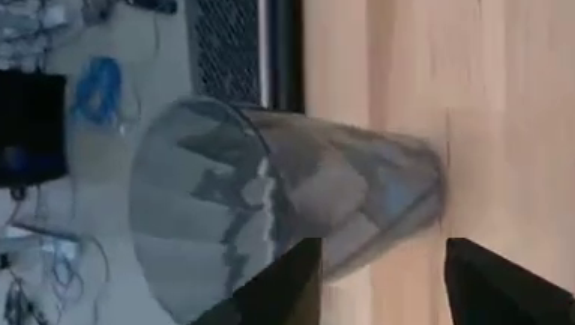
how far away is point (108,321) from the camera in this shot
In meters, please. Tell me briefly. -> Roughly 2.10 m.
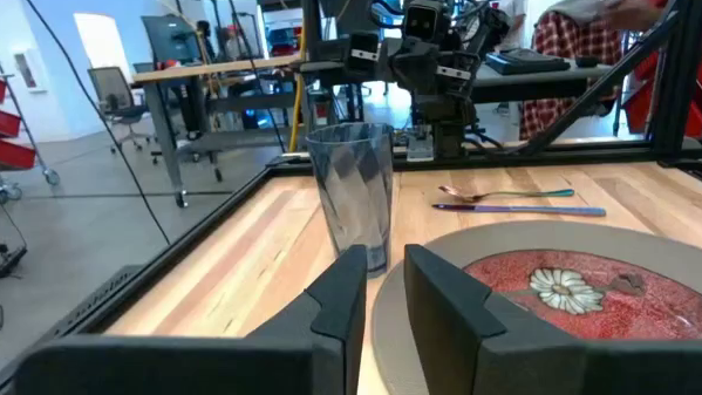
how far away is point (372,291) from the camera in this shot
In meters, please. Tell me briefly. -> Roughly 0.39 m.
